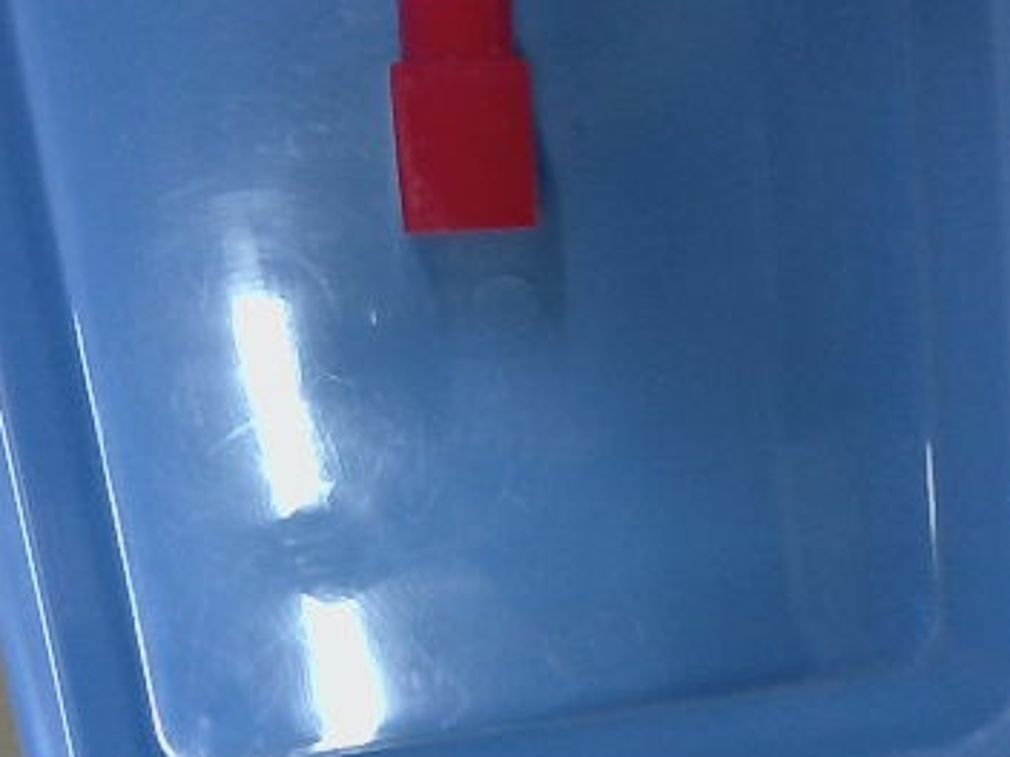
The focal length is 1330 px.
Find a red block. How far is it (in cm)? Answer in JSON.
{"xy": [460, 75], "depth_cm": 29.4}
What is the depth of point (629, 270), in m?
0.34
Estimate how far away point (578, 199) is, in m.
0.33
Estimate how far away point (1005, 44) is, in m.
0.30
